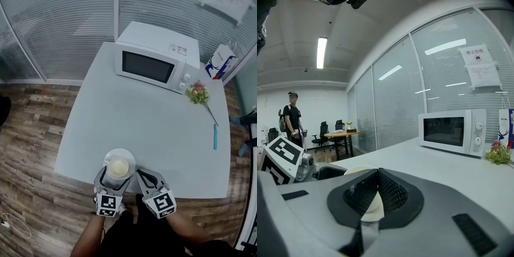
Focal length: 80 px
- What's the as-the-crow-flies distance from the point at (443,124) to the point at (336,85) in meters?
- ~3.58 meters.
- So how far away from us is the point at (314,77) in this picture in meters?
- ~2.12 meters.
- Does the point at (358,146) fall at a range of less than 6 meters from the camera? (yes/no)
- Yes.
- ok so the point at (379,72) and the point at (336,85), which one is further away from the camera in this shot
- The point at (336,85).
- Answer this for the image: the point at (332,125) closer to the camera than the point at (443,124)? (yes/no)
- No.
